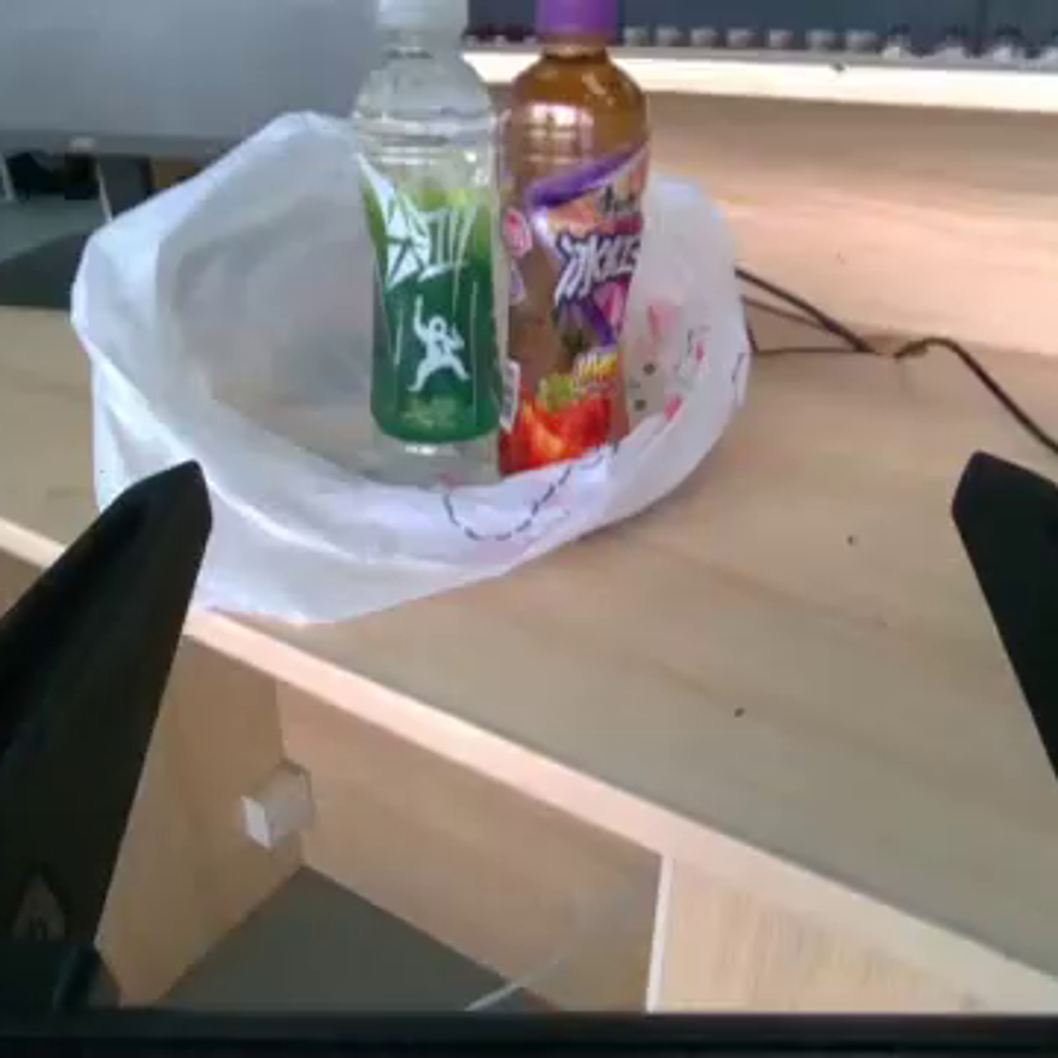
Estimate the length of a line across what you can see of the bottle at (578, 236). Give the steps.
True size: about 5.7 cm
Edge pixels: (502, 236), (638, 237)
Apparent size = sqrt((638 - 502)^2 + (237 - 236)^2) = 136 px
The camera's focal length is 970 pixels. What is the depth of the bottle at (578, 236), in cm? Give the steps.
Distance = focal length * true size / apparent size = 970 * 5.7 / 136 = 40.7 cm
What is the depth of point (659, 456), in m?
0.435
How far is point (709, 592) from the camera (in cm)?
41.8
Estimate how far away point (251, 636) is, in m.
0.382
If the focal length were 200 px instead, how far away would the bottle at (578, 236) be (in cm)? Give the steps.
Distance = focal length * true size / apparent size = 200 * 5.7 / 136 = 8.4 cm
